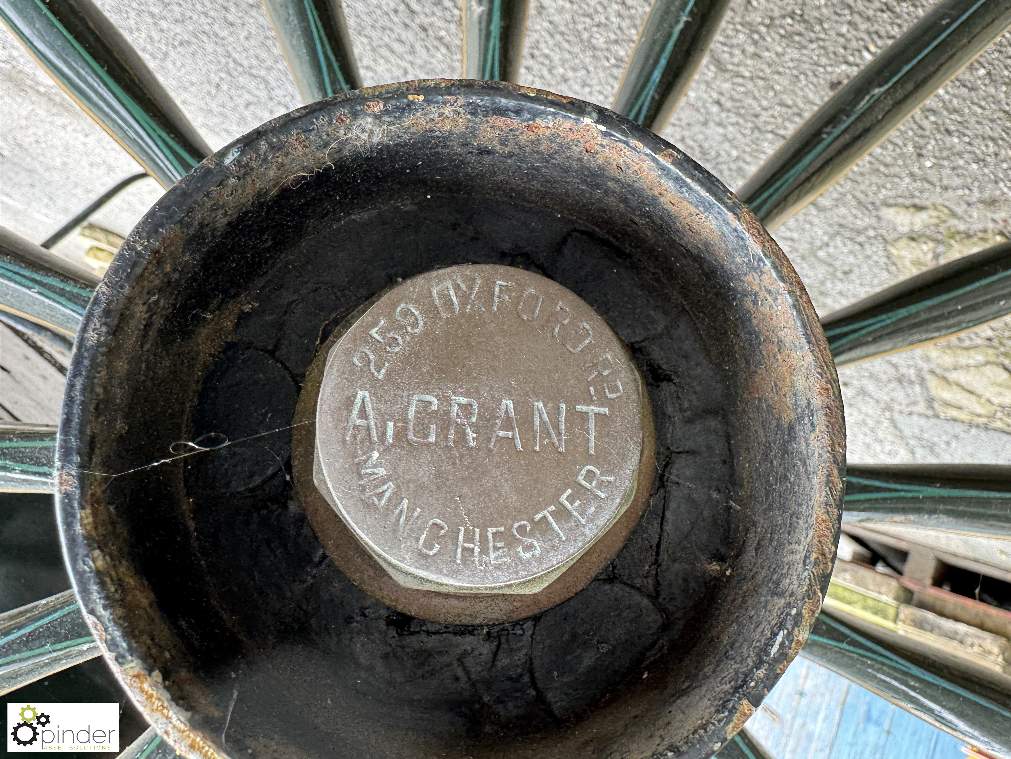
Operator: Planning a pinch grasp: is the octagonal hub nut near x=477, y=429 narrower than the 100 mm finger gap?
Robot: yes
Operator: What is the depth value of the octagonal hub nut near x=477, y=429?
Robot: The camera is 206 mm from the octagonal hub nut near x=477, y=429.
